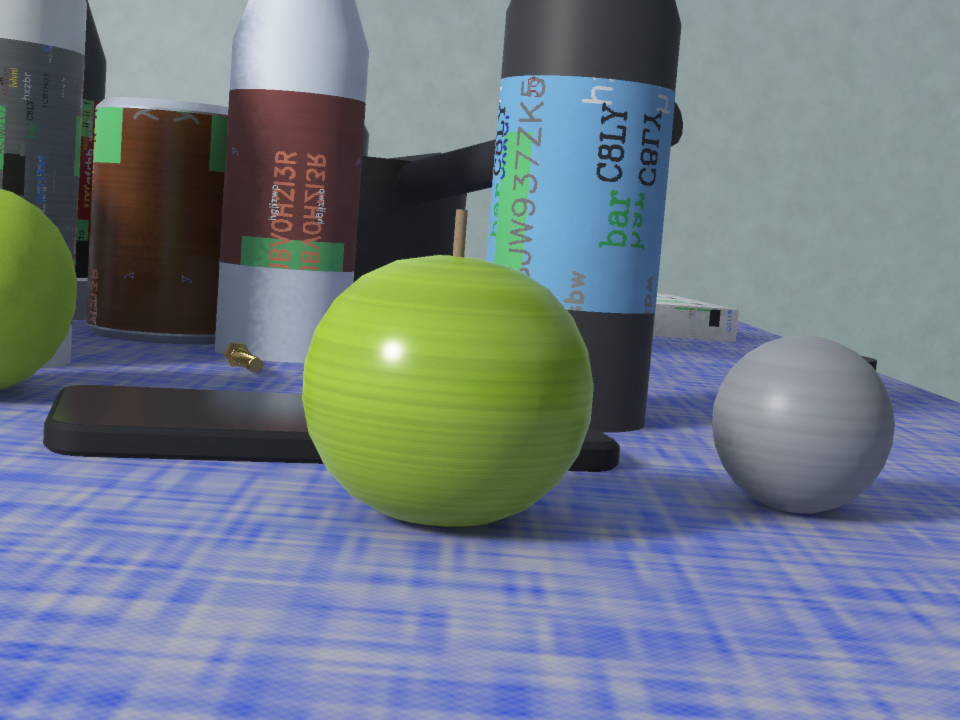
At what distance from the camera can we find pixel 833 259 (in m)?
4.009

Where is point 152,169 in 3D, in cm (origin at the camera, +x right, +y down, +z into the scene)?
(-14.7, -8.5, 58.5)

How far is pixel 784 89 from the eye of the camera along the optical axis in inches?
155.12

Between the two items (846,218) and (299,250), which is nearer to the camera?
(299,250)

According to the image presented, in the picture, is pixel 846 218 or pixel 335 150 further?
pixel 846 218

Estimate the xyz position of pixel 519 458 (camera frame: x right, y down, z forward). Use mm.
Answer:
(8, 20, 261)

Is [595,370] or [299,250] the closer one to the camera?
[595,370]

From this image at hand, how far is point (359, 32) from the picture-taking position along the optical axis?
56.8 cm

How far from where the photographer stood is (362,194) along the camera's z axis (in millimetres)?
660

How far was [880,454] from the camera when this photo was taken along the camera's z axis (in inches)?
12.27

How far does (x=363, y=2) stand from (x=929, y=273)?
191.2 cm

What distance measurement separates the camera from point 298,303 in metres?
0.561

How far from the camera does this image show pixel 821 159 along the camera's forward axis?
13.032 ft

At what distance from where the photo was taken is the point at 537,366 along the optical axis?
260 millimetres

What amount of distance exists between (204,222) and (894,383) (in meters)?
0.360

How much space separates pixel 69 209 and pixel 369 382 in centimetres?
27.2

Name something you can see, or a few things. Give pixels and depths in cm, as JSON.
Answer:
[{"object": "bolt", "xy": [242, 357], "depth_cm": 51.5}, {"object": "can", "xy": [156, 220], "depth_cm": 58.7}]

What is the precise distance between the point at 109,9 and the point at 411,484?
3.801 meters
